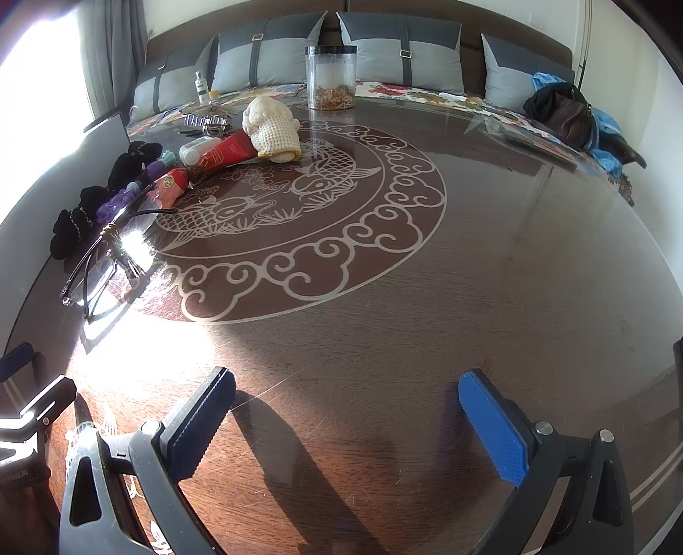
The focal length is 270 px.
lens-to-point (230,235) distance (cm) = 17.5
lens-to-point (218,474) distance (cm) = 8.1
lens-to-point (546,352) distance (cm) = 11.4
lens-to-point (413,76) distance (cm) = 87.0
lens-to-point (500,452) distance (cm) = 6.2
